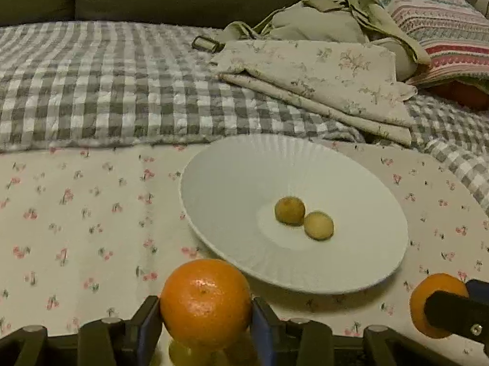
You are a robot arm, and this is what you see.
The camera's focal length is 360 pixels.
Input: how wide the small orange at column 206, row 295 is?
(A) 36mm
(B) 55mm
Output: A
Input: The small orange at column 206, row 295 or the striped pillow: which one is nearer the camera?
(A) the striped pillow
(B) the small orange
Output: B
Input: Give me the range from the camera to the white plate.
(A) 1078mm
(B) 346mm
(C) 611mm
Output: B
Input: I need the actual distance from the striped pillow at column 464, row 45 to the white plate at column 231, row 186, not the on-screen one.
(A) 596mm
(B) 354mm
Output: A
